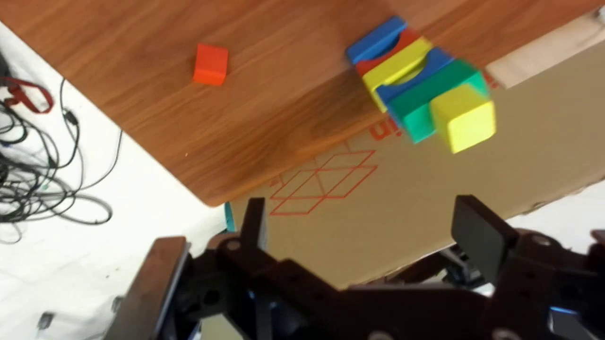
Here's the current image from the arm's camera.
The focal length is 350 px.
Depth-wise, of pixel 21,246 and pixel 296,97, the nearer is pixel 296,97.
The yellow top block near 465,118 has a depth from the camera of 23.3 cm.
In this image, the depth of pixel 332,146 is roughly 46.1 cm.
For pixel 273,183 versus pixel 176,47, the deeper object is pixel 273,183.
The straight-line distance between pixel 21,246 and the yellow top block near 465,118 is 180.8 cm.
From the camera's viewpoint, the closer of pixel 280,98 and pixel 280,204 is pixel 280,98.
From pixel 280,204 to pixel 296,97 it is 14.8 cm.
